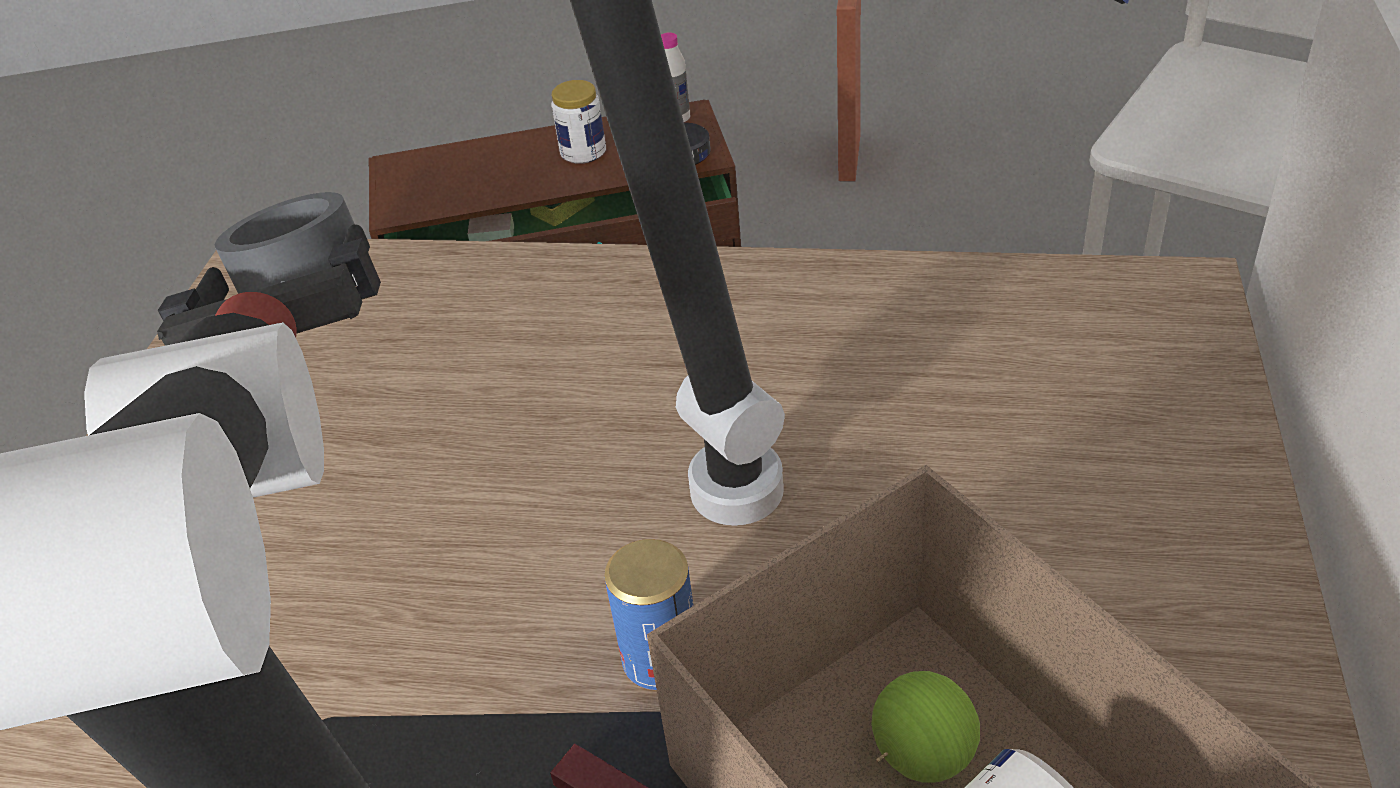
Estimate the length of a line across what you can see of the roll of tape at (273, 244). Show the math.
Actual size ≈ 9.5 cm
Endpoints: (222, 260), (352, 220)
Size in the image = √((352 − 222)² + (260 − 220)²) = 136 px
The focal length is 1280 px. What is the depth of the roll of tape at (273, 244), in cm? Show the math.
Distance from the camera = focal length × actual size / size in the image = 1280 × 9.5 / 136 = 89.4 cm
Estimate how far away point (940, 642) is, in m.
1.072
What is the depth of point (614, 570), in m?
1.003
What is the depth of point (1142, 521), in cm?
115.4
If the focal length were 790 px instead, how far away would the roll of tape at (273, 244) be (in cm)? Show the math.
Distance from the camera = focal length × actual size / size in the image = 790 × 9.5 / 136 = 55.2 cm
